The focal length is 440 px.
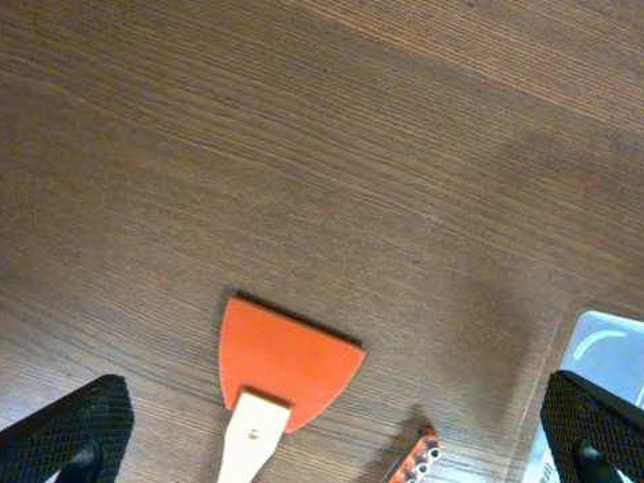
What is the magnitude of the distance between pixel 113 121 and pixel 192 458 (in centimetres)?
23.6

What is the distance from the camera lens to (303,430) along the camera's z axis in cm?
30.2

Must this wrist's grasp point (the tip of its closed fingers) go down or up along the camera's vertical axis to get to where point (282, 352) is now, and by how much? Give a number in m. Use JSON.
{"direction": "down", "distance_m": 0.040}

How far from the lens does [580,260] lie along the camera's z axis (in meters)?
0.291

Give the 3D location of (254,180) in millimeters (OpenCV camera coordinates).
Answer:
(-45, -41, 294)

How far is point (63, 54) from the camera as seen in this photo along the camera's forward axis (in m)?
0.293

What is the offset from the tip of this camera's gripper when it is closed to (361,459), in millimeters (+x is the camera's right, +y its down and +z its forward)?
(25, 119, 207)

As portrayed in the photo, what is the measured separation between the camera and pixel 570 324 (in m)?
0.293

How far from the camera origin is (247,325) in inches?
11.53

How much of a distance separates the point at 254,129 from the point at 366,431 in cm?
22.1

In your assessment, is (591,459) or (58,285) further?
(58,285)

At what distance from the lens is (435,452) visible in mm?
296

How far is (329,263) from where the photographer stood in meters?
0.296

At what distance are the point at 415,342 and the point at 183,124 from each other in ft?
0.706

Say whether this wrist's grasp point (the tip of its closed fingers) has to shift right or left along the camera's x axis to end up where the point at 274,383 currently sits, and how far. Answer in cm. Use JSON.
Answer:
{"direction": "left", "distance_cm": 3.5}

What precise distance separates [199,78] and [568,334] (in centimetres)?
30.6

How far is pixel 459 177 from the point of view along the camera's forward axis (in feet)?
0.952

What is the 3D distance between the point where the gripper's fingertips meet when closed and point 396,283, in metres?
0.206

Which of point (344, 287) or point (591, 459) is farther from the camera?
point (344, 287)

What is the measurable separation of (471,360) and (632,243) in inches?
5.41

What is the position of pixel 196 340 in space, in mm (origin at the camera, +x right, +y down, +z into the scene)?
(-85, 67, 301)

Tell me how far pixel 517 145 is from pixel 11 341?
36.9 cm

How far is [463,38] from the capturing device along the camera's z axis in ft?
0.936

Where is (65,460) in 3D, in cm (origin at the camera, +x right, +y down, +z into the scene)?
(-4.4, 3.7, 7.5)

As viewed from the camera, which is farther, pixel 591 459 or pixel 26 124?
pixel 26 124
